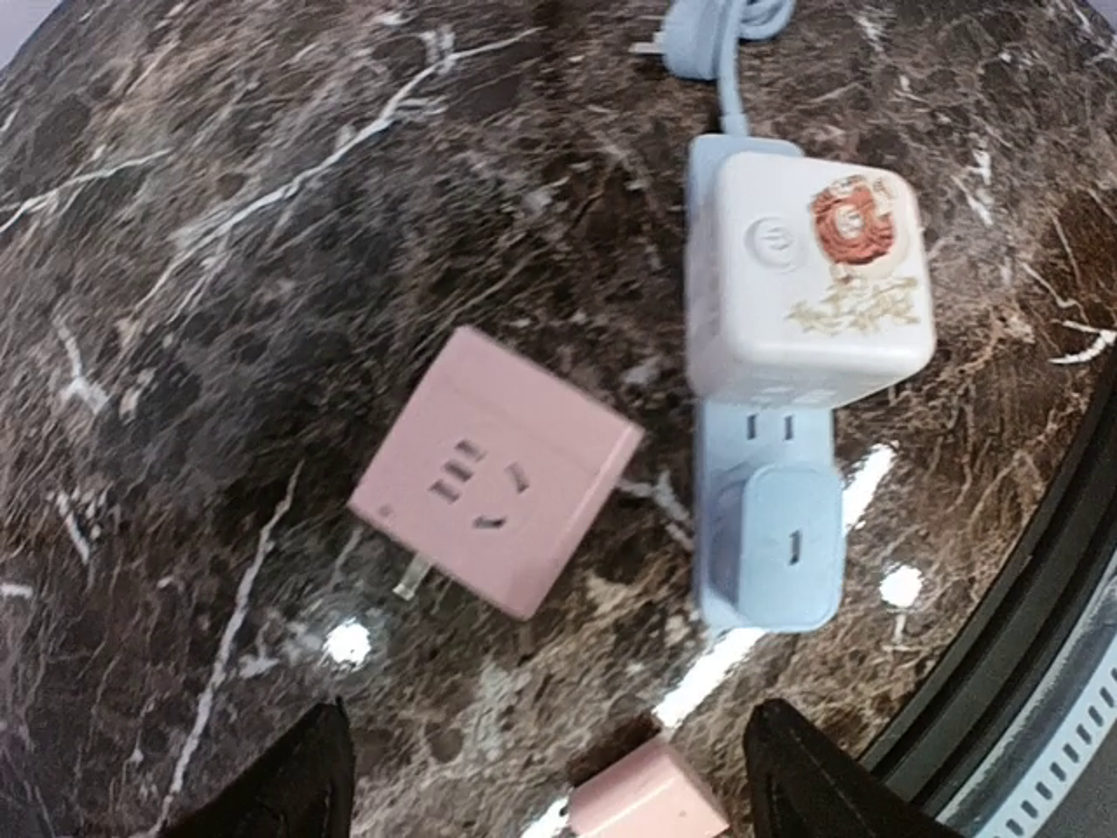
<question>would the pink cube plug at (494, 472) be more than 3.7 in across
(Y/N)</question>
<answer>N</answer>
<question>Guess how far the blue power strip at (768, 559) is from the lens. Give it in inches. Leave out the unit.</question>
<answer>5.4</answer>
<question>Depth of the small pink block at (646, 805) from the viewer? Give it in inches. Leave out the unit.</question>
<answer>6.6</answer>
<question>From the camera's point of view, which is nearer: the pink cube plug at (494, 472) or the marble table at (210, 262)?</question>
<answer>pink cube plug</answer>
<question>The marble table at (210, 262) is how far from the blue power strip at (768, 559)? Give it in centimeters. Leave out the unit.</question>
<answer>25.1</answer>
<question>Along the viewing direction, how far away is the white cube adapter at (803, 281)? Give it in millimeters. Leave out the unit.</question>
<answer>128</answer>
